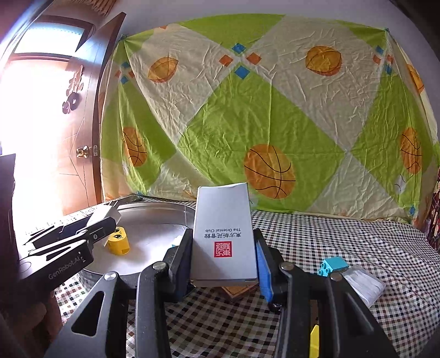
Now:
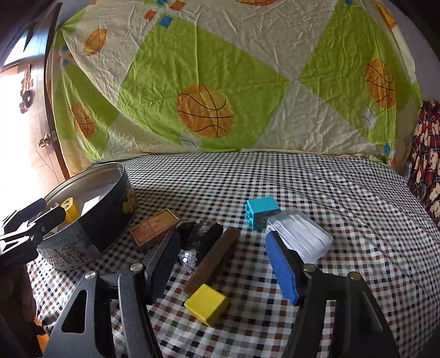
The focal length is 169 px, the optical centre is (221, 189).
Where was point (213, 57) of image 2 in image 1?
[284, 121]
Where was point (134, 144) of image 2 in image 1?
[188, 187]
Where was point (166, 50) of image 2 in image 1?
[241, 102]
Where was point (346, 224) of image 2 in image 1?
[388, 275]
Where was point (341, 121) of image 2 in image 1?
[380, 189]
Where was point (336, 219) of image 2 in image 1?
[381, 273]
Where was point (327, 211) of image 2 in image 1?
[374, 267]
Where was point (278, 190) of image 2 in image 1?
[336, 252]
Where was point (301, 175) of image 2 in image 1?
[349, 239]
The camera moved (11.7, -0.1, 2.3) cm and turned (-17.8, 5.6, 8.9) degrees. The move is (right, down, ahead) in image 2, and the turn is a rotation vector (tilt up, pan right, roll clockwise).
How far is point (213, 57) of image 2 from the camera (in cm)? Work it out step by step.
In image 1: (284, 121)
Lens distortion: too large to triangulate
Estimated depth ≈ 33.0 cm
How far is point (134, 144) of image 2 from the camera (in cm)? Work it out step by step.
In image 1: (188, 187)
Lens distortion: too large to triangulate
Estimated depth ≈ 52.0 cm
